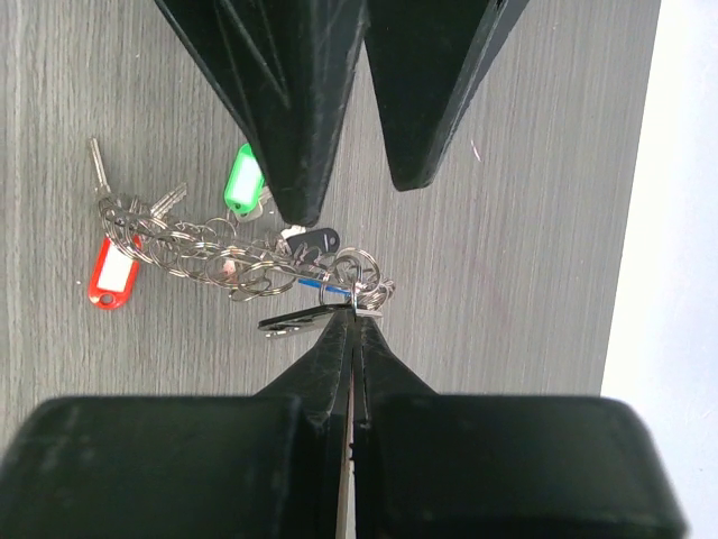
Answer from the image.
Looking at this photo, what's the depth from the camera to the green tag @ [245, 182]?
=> around 286 mm
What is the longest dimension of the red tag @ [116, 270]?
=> around 33 mm
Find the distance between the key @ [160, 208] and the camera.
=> around 263 mm
